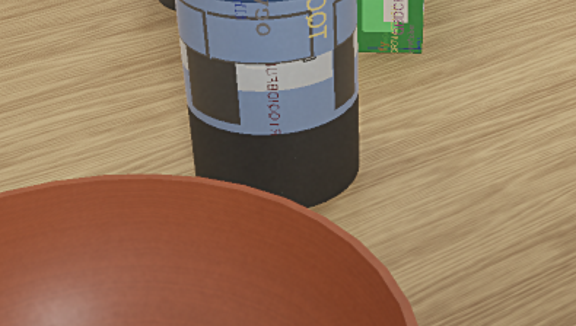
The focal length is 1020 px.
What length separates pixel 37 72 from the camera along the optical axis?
1.857ft

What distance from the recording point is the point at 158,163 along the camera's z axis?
1.581 feet

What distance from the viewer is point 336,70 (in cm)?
41.9

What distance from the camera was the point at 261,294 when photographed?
0.346 meters

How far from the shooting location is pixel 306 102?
1.367 ft

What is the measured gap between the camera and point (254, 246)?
1.138 feet

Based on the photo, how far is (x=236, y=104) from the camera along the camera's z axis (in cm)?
41.6

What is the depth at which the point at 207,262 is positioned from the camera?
0.356 meters

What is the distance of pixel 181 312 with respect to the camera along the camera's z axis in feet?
1.172
